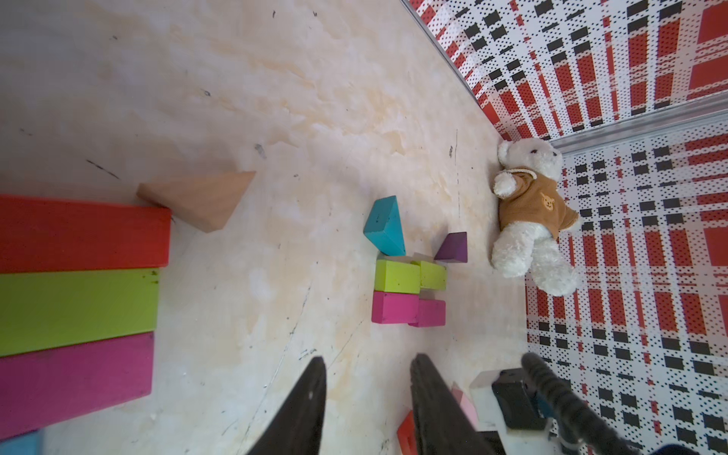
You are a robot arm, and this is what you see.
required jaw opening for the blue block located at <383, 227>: 4 centimeters
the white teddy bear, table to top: 10 centimeters
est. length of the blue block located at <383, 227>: 5 centimeters
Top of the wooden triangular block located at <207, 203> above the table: 3 centimeters
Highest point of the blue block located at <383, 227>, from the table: 3 centimeters
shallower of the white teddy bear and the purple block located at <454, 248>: the purple block
